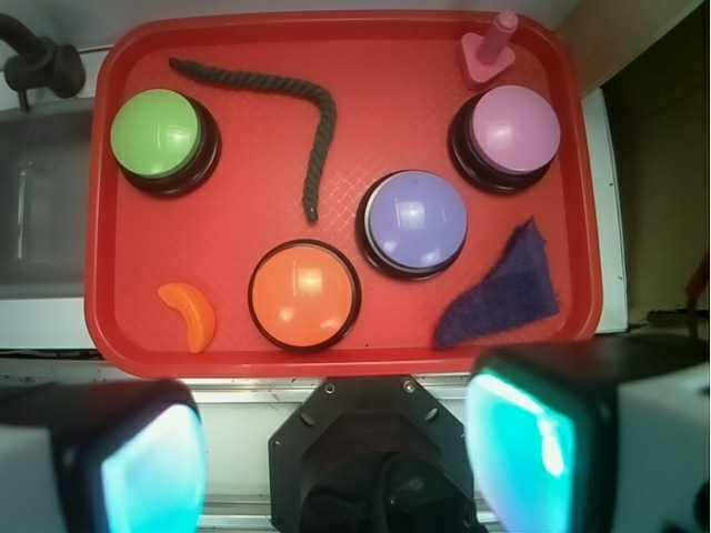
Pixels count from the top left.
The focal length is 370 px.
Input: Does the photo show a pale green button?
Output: Yes.
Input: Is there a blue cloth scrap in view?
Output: Yes.
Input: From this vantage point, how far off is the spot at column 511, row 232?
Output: 295 mm.
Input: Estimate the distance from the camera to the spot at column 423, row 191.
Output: 258 mm.
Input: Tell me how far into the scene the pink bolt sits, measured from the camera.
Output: 263 mm.
